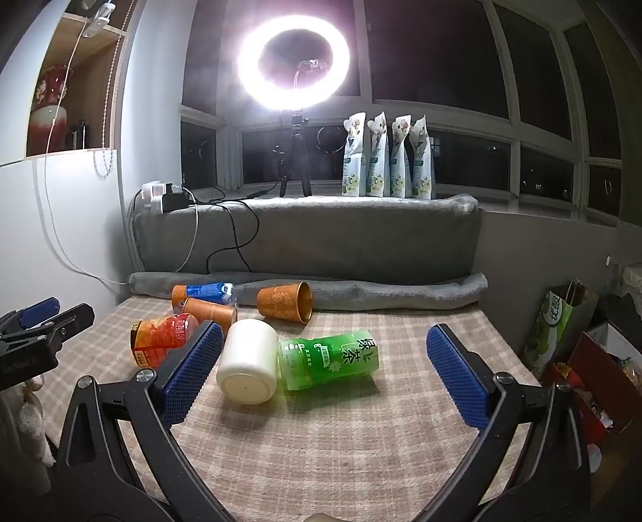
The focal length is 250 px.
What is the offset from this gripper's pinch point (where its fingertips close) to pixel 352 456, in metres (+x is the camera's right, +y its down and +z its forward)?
(0.029, 0.165, 0.055)

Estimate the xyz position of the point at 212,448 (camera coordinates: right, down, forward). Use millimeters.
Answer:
(-118, 207, 184)

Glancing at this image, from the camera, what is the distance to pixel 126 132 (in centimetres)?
47.0

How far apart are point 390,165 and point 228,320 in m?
0.53

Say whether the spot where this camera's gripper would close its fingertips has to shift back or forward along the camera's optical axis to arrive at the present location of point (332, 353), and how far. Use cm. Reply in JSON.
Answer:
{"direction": "forward", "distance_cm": 14.4}

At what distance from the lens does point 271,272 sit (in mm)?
517

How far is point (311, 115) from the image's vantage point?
108.9cm

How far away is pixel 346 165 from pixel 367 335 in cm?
46.4

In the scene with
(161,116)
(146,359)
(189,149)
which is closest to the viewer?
(146,359)

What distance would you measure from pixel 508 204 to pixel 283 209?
1314 mm

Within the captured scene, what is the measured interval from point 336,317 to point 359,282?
0.266 feet

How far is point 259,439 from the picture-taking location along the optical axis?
0.20 metres

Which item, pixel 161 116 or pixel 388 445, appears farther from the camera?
pixel 161 116

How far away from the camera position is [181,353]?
0.08 metres

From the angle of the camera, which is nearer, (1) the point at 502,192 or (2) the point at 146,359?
(2) the point at 146,359

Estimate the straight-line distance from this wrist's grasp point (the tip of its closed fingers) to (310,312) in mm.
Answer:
316

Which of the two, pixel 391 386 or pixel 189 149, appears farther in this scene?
pixel 189 149

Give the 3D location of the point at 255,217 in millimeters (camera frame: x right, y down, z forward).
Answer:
(-135, -75, 482)

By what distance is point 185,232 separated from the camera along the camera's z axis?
1.668 feet

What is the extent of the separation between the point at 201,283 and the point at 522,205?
5.231ft

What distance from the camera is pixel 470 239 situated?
452 millimetres

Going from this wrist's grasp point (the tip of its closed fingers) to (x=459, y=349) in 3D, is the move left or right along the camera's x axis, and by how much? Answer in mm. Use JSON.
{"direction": "right", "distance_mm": 55}

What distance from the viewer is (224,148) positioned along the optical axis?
1129mm

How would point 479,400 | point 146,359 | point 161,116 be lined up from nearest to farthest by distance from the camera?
point 479,400 → point 146,359 → point 161,116

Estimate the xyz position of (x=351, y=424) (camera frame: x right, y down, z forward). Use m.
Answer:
(0.032, 0.188, 0.225)

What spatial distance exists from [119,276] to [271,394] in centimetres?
57.7

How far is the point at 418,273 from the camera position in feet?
1.60
